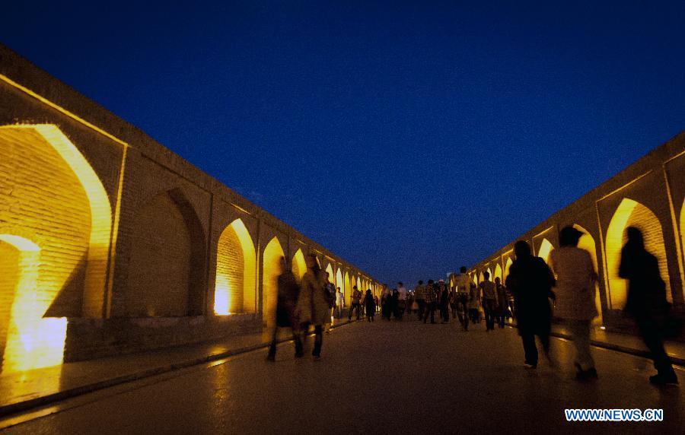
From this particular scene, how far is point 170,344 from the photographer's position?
9.47m

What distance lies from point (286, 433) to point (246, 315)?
10.9m

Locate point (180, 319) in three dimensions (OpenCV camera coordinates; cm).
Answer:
(-351, 221, 993)

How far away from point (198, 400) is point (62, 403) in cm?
135

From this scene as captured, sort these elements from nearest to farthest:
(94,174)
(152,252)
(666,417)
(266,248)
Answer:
(666,417), (94,174), (152,252), (266,248)

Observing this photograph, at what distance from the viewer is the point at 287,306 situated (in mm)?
7473

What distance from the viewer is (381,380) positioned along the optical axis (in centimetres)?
515

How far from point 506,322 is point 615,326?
5.80 metres

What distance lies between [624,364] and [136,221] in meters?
8.74

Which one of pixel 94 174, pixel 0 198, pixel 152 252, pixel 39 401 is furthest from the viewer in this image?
pixel 152 252

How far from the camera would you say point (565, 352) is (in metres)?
7.87

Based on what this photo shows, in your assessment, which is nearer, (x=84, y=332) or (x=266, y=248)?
(x=84, y=332)

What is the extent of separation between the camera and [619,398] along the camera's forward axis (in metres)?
4.07

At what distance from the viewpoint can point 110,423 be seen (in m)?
3.57

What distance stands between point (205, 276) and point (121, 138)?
4342 millimetres

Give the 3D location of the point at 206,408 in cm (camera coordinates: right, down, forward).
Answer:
(-117, 165, 398)

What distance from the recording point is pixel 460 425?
327 cm

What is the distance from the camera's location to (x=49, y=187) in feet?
23.9

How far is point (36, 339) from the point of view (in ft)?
21.7

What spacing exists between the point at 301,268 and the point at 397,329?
9207 millimetres

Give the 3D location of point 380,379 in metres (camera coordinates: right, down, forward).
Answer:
(0.43, 1.84, 5.20)

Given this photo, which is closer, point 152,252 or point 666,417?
point 666,417

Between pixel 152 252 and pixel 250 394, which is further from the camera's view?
pixel 152 252
